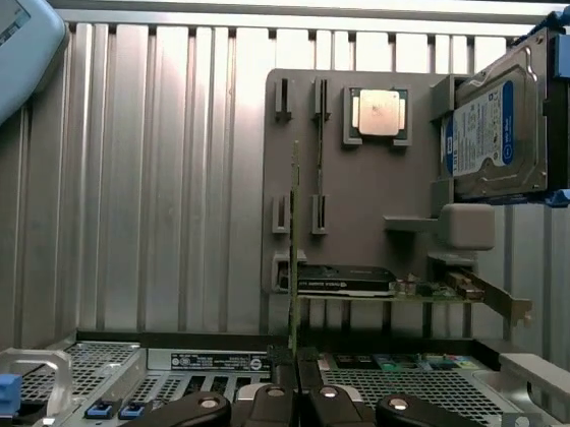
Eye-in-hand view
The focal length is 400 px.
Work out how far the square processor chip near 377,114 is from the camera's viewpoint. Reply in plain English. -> Somewhere near 0.374 m.
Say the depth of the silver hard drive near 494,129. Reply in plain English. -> Roughly 0.294 m.
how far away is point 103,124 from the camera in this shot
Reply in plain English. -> That's 0.386 m.
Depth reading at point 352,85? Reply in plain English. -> Point 352,85 sits about 0.386 m away.
